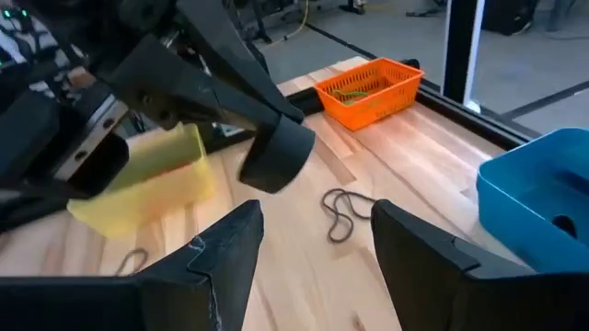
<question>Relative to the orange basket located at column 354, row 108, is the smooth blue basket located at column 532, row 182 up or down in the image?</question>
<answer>down</answer>
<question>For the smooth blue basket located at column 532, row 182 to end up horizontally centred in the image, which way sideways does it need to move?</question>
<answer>left</answer>
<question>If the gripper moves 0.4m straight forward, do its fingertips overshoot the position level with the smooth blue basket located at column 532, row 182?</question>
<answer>yes</answer>
